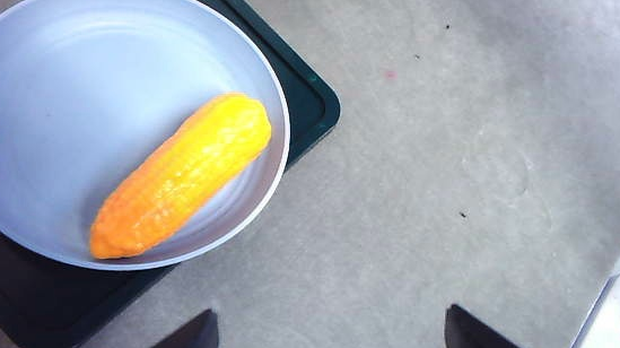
Sliding the corn straight sideways out of the frame, which way is the shorter trip, left or right?

left

If the corn were pushed directly away from the centre of the photo, which way would it move in the image, right or left?

left

Splitting the image down the middle and listing items per half, on which half's list, right or left, does the plate near (67, 75) not appear?

right

Would swinging the camera left bring the plate near (67, 75) closer to the middle of the image?

yes

